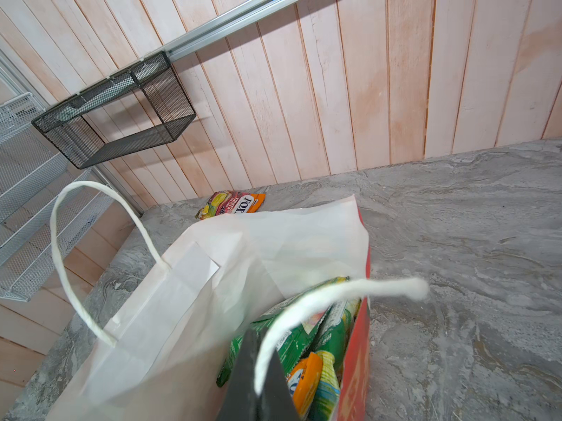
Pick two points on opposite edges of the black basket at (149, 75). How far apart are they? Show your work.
Physical size ≈ 33.7 cm
Opposite edges: (59, 150), (181, 87)
Size in pixels = √((181 − 59)² + (150 − 87)²) = 137 px
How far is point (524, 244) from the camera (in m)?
0.344
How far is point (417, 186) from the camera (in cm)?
48.5
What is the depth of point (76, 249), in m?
0.720
